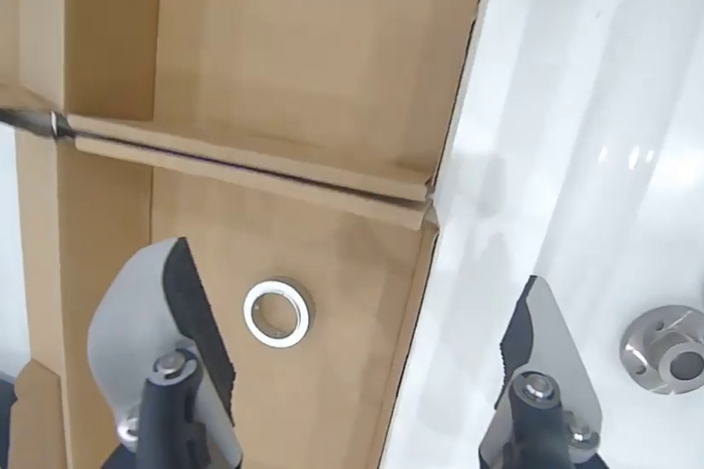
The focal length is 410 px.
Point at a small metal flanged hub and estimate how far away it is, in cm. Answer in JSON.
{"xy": [674, 348], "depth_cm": 22.3}
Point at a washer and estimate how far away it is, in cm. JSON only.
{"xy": [286, 288], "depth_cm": 28.0}
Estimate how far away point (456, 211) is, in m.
0.254
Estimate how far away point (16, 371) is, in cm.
142.1
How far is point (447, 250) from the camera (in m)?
0.262
